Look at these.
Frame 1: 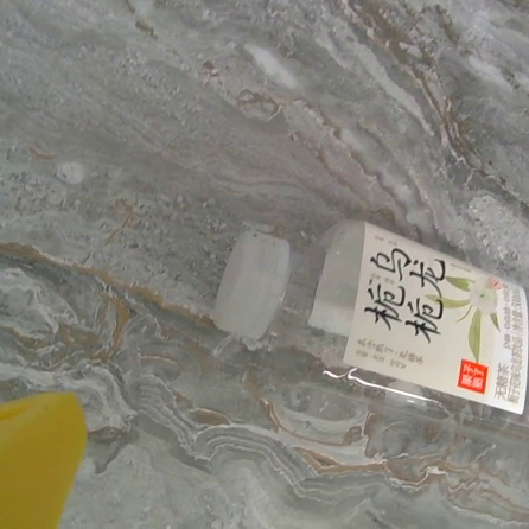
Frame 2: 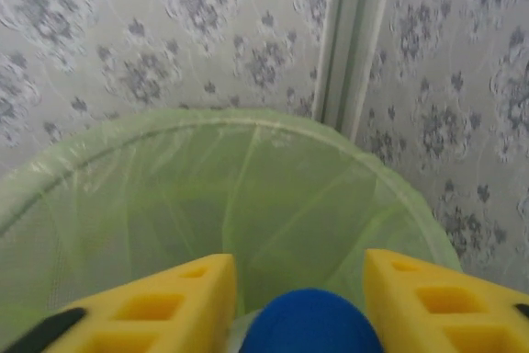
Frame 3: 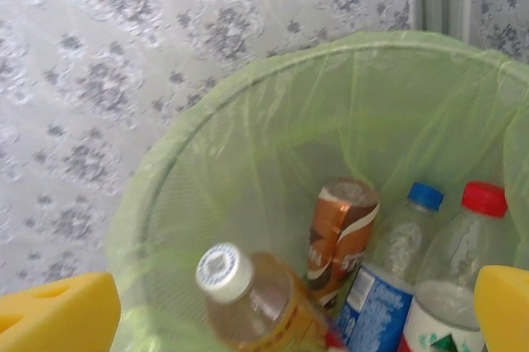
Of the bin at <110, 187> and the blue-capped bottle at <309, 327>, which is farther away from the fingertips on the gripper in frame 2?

the bin

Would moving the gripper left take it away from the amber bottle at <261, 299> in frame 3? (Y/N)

N

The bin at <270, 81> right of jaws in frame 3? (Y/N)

N

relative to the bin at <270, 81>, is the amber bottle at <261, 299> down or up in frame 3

down

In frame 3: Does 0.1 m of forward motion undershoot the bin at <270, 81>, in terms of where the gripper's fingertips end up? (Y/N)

Y

